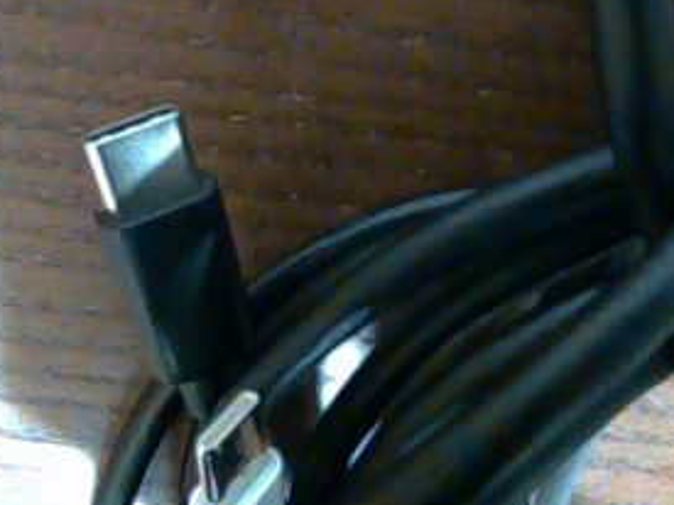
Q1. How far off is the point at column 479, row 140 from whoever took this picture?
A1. From the viewpoint of this photo, the point at column 479, row 140 is 0.080 meters away.

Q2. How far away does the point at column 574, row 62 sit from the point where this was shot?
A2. In camera coordinates, the point at column 574, row 62 has a depth of 0.078 meters.

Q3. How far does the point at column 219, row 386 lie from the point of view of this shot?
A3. The point at column 219, row 386 sits 0.075 meters from the camera.

